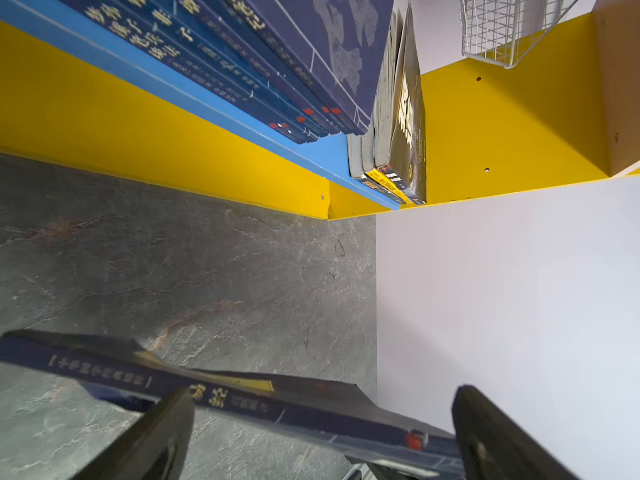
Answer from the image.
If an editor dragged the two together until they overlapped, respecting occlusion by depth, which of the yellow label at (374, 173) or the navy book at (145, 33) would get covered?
the yellow label

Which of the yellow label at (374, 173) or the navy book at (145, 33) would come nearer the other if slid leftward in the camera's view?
the yellow label

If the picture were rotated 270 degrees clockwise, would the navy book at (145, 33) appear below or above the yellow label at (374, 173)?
below

